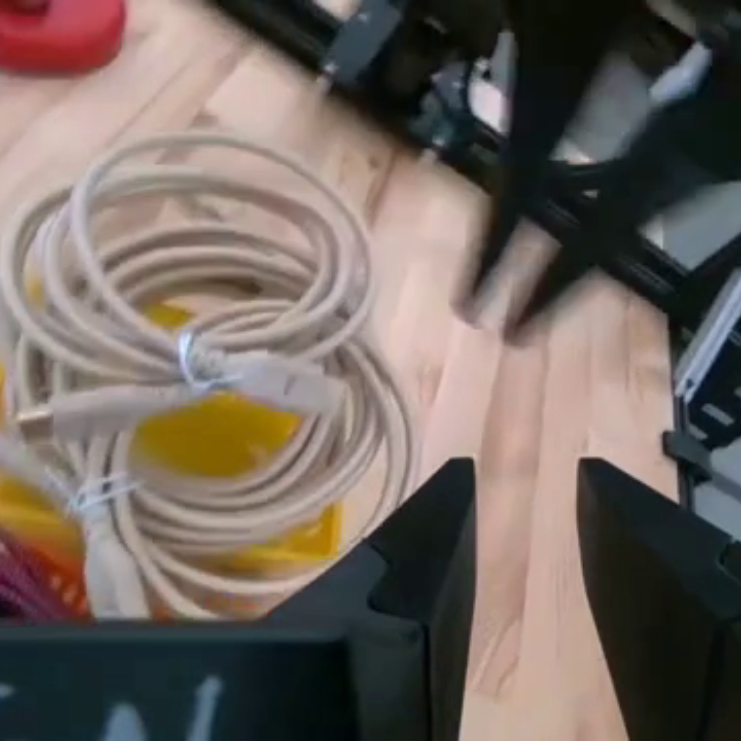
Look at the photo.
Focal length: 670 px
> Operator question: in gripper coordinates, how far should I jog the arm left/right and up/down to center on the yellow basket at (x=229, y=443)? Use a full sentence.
Aligning the claw with the yellow basket at (x=229, y=443) in the end effector's frame takes 13.7 cm to the left and 9.6 cm down.
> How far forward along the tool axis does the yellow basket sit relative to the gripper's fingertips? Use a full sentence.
The approach depth from the fingertips to the yellow basket is about 21.9 cm.
